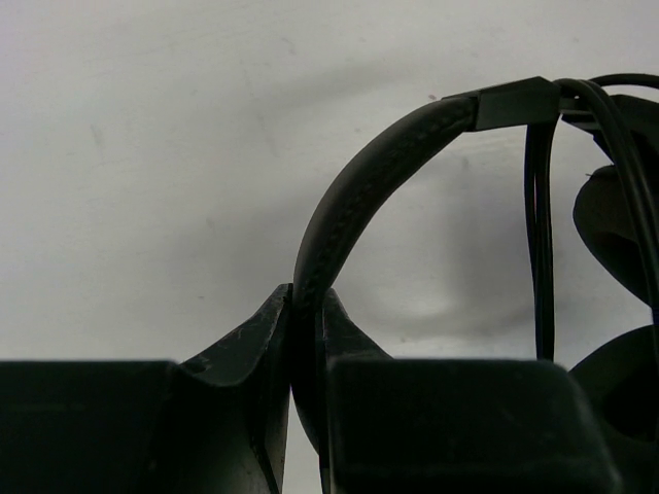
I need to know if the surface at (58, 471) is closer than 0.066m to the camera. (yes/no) yes
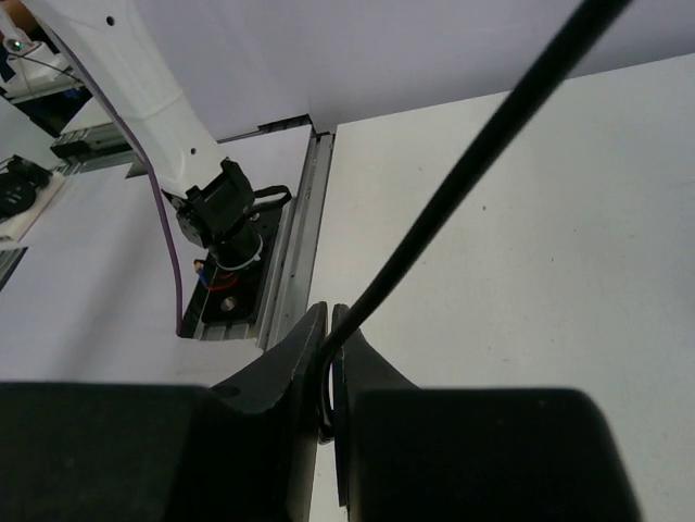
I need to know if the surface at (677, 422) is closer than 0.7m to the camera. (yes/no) yes
